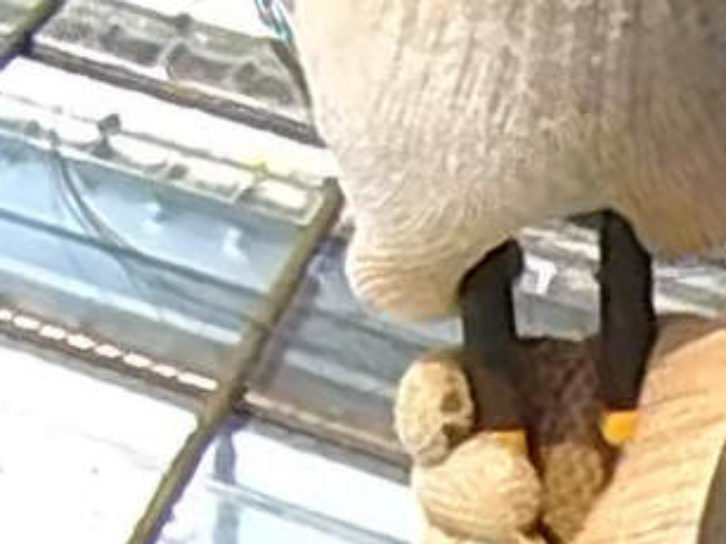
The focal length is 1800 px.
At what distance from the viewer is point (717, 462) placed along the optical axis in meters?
0.408

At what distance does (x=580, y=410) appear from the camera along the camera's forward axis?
457mm

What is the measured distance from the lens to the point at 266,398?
61.6cm

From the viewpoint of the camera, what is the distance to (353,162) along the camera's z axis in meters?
0.404

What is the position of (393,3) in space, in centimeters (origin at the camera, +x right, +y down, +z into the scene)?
(0.6, -5.6, 37.6)

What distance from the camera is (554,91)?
0.364 meters

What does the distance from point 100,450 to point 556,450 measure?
21.5cm

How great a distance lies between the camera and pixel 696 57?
0.369 m

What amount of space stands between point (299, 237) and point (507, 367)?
0.235 metres

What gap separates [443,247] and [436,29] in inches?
2.18

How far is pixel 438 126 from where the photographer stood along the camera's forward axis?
0.379 metres

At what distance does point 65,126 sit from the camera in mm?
830

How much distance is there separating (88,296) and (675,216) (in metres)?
0.293

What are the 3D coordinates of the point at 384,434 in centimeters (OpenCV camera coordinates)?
(0.7, 5.5, 60.7)

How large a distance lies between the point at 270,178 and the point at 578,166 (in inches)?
17.50

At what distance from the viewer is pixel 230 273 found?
674 millimetres

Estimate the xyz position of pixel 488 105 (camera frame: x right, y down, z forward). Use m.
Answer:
(0.026, -0.034, 0.369)
